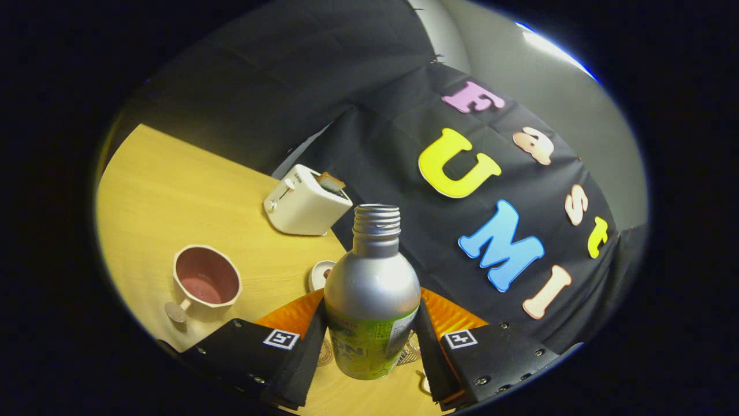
**Question:** Please tell me whether the silver aluminium bottle located at (371, 289) or the white toaster located at (305, 201) is farther from the camera.
**Answer:** white toaster

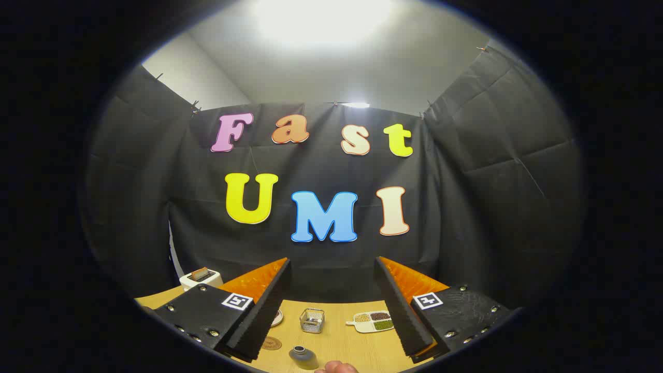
**Question:** Please tell me whether pixel (212, 116) or pixel (456, 270) is farther from the camera.
**Answer:** pixel (212, 116)

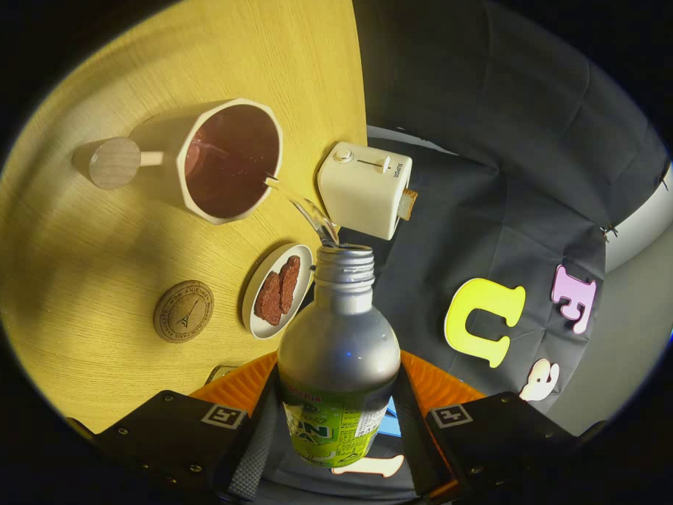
**Question:** Please tell me whether pixel (485, 254) or pixel (218, 212) is farther from the camera.
**Answer:** pixel (485, 254)

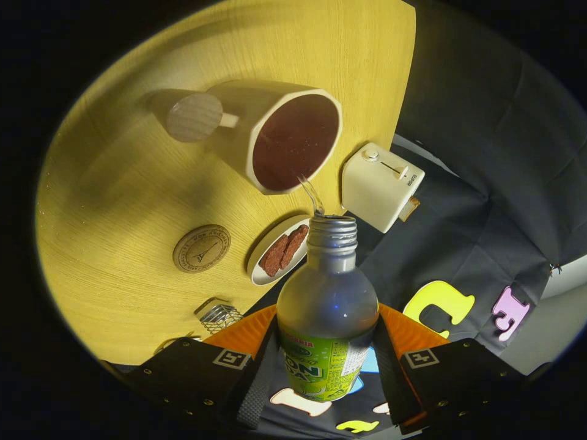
**Question:** Please tell me whether the bottle located at (326, 318) or pixel (442, 120) is farther from the camera.
**Answer:** pixel (442, 120)

